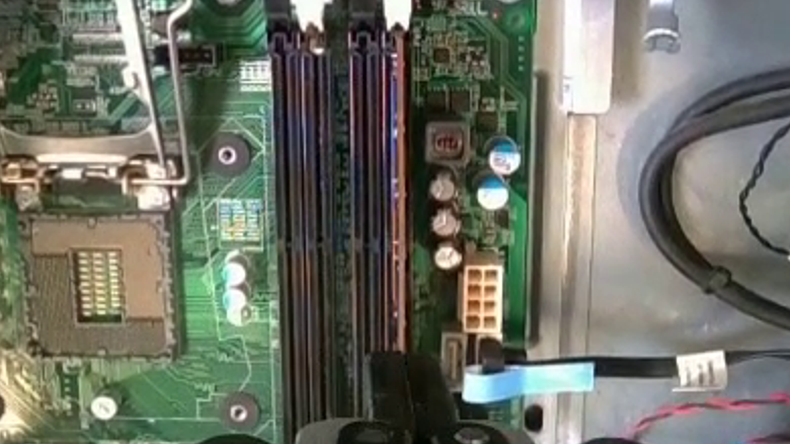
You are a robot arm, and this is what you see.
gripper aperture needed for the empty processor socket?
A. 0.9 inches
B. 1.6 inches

B

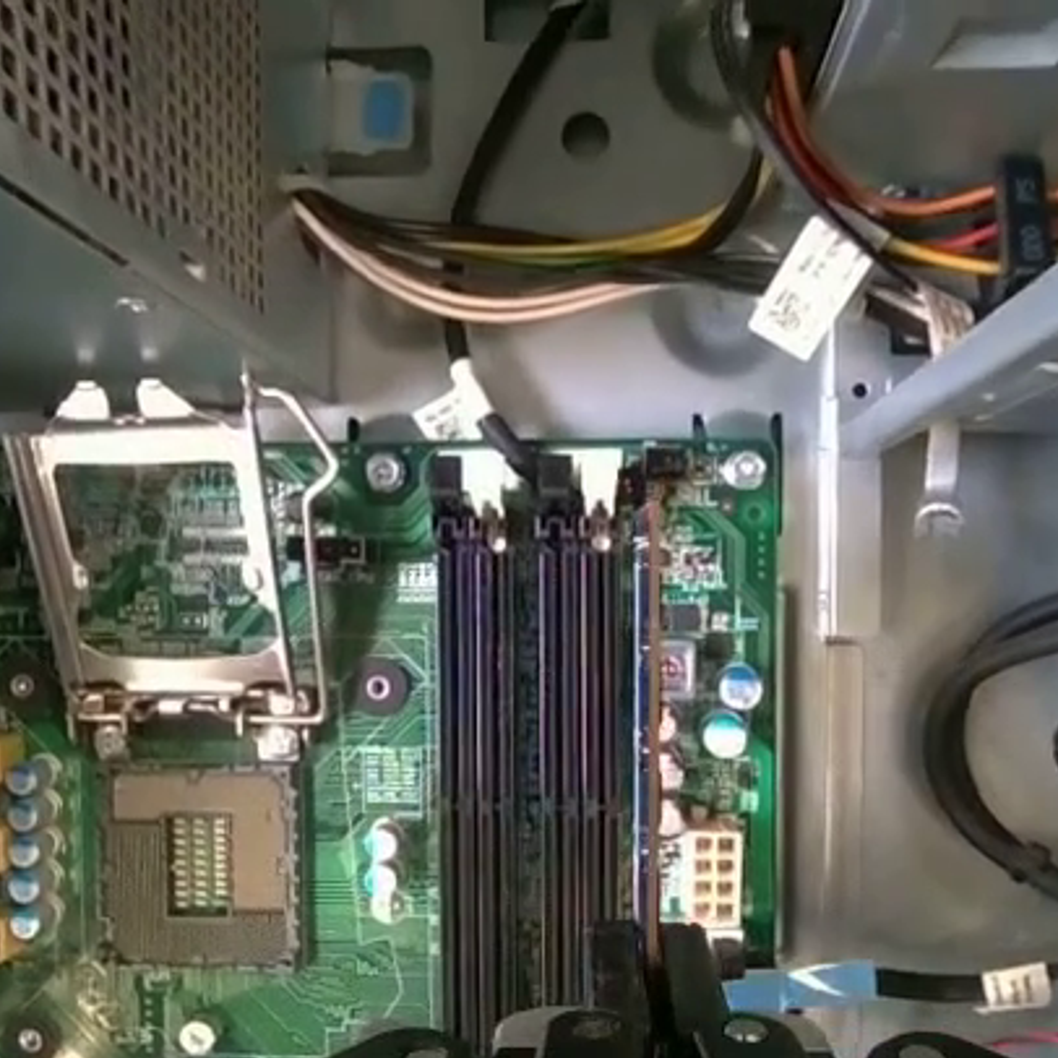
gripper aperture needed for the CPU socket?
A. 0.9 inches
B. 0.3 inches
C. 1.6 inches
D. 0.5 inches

C

